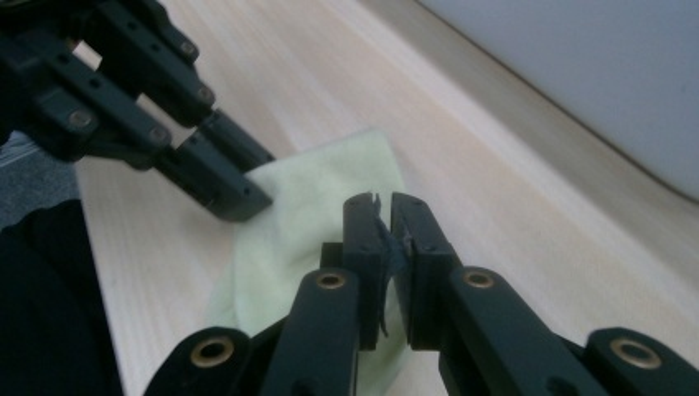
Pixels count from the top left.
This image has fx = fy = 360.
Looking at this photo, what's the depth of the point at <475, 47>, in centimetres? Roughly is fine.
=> roughly 22 centimetres
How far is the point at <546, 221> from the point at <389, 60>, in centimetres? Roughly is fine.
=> roughly 13 centimetres
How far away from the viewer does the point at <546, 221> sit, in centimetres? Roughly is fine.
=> roughly 16 centimetres
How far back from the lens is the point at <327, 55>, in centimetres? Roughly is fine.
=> roughly 23 centimetres
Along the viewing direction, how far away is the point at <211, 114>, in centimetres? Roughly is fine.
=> roughly 15 centimetres
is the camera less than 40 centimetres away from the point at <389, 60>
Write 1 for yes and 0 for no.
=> 1
